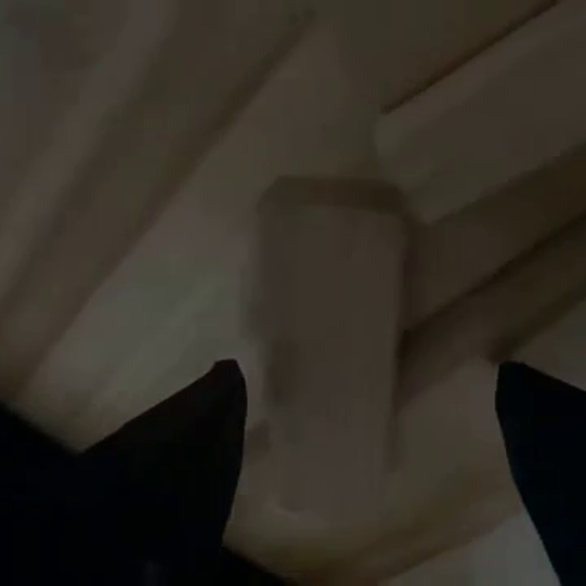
Teleop here, how wide is the wooden block at pixel (331, 258) so I can set the jaws?
=> The wooden block at pixel (331, 258): about 2.8 centimetres.
